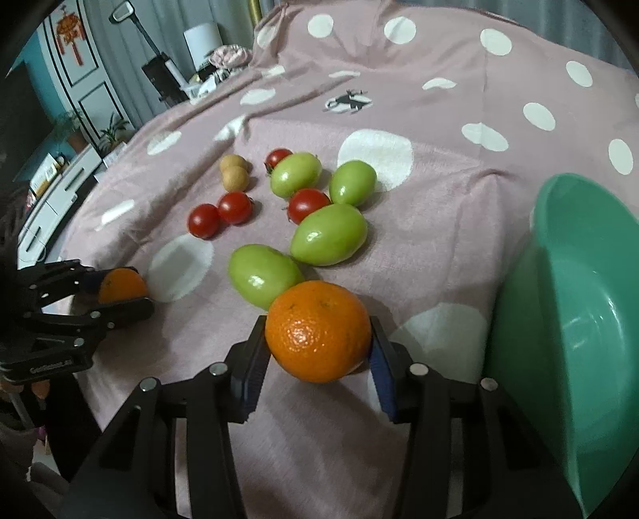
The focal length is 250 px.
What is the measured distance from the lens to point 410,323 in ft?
0.411

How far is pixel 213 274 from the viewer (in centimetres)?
17.3

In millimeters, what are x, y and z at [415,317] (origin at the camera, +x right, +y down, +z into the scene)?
(52, 32, 126)

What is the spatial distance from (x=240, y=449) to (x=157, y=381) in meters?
0.070

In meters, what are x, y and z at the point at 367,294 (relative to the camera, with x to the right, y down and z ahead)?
(0.028, 0.021, 0.147)

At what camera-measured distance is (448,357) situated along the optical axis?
0.318 ft

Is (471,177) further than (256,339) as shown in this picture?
Yes

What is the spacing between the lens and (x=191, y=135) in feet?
1.068

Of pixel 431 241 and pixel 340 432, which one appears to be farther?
pixel 431 241

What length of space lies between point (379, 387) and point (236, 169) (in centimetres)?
21.1

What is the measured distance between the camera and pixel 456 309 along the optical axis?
0.361ft

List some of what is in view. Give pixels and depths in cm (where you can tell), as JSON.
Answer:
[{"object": "brighter orange", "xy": [318, 331], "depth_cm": 9.4}, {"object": "green bowl", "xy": [579, 319]}]

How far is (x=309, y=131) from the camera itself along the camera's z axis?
0.225m

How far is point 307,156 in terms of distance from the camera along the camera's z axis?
0.622 feet

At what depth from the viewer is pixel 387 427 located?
0.321ft

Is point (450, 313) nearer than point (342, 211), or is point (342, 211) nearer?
point (450, 313)

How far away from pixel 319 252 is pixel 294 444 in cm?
11.0

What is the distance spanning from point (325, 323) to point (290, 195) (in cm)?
12.7
